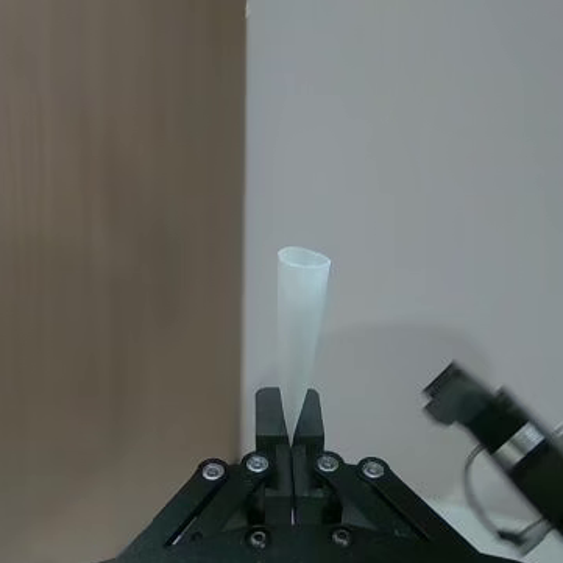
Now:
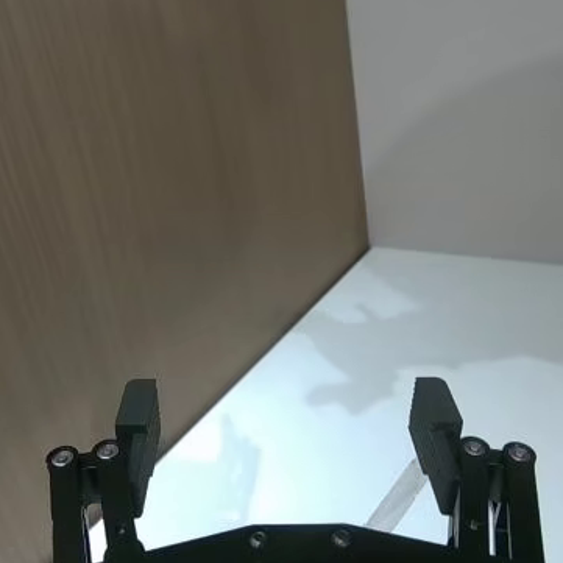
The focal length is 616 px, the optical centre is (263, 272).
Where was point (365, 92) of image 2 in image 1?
[251, 324]
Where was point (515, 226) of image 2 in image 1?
[366, 454]
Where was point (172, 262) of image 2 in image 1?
[60, 457]
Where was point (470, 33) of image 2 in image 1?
[336, 292]
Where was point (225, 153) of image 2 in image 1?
[123, 366]
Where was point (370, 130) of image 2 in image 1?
[252, 355]
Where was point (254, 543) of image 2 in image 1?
on the gripper
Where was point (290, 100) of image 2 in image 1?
[186, 326]
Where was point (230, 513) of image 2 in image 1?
out of view
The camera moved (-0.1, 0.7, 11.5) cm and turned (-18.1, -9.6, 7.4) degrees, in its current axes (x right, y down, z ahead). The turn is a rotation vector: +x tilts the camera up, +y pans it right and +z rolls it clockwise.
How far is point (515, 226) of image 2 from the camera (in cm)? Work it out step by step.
Match in image 1: (366, 454)
Lens distortion: small
Without the rotation = (366, 454) rotated by (18.1, 9.6, -7.4) degrees = (481, 236)
Shift in x = 481 - 515 = -34 px
Pixels from centre = 481 - 263 = 218 px
Depth = (focal length * move right - pixels from centre * move ahead) / shift = (616 * (-0.1) - 218 * 11.5) / (-34) = (-61.6 - 2507) / (-34) = -2568.6 / (-34) = 75.5 cm
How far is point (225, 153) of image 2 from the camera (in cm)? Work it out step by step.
Match in image 1: (123, 366)
Lens distortion: small
Without the rotation = (123, 366) rotated by (18.1, 9.6, -7.4) degrees = (230, 180)
Shift in y = 180 - 153 = 27 px
Pixels from centre = 180 - 272 = -92 px
Depth = (focal length * move down - pixels from centre * move ahead) / shift = (616 * 0.7 - (-92) * 11.5) / 27 = (431.2 - (-1058)) / 27 = 1489.2 / 27 = 55.2 cm
